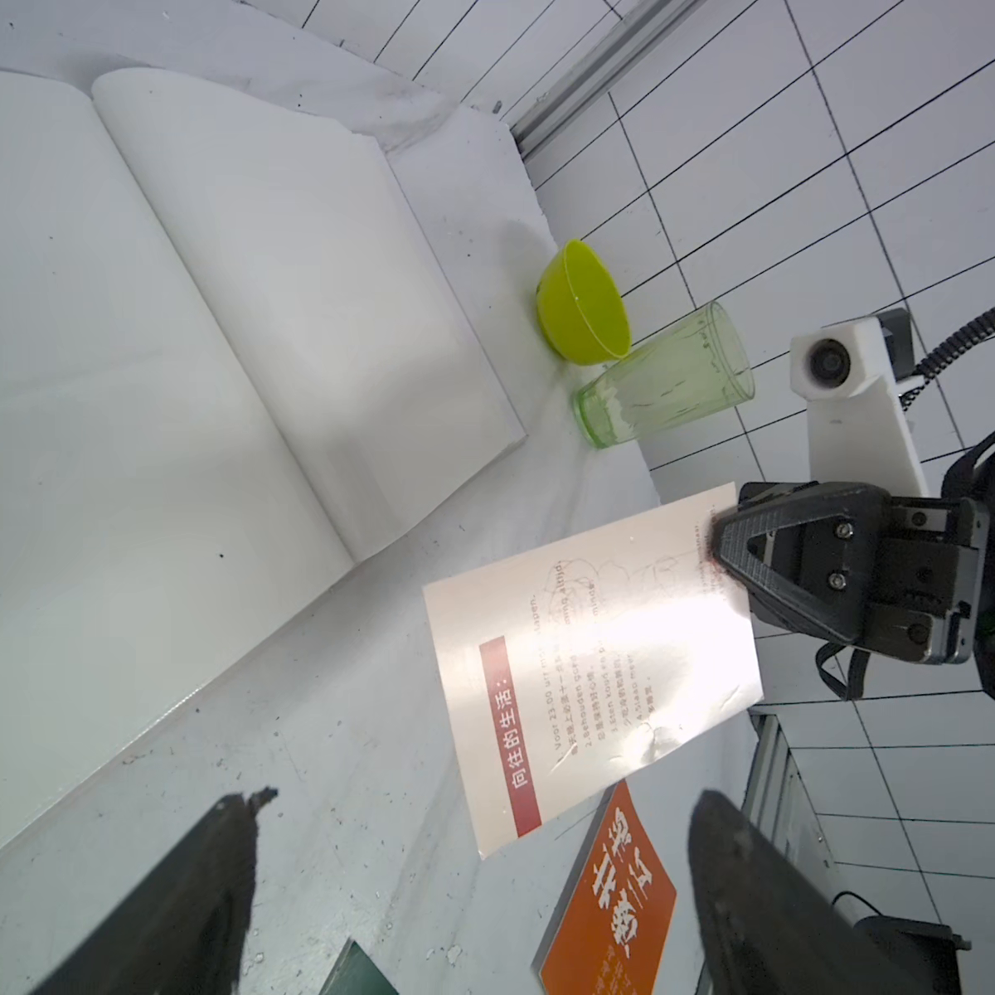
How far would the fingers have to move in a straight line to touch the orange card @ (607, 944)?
Distance is 13.2 in.

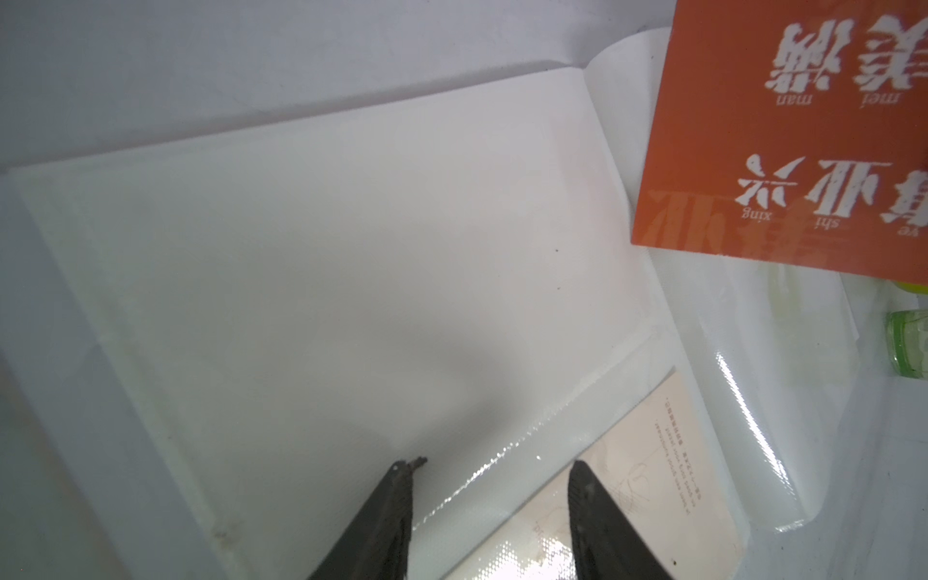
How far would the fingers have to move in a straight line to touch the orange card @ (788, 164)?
Distance is 6.0 in.

